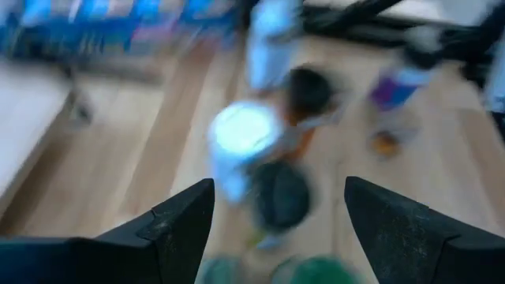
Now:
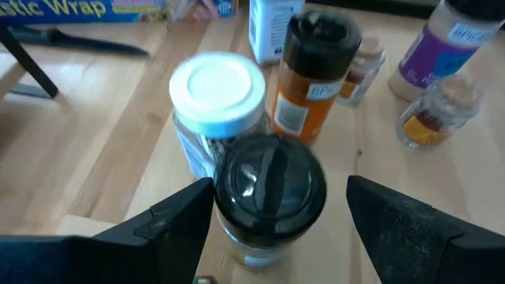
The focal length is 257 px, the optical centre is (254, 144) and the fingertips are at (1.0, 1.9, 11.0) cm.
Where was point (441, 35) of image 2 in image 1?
[394, 77]
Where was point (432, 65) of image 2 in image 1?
[389, 97]
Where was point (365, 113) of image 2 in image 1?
[343, 130]
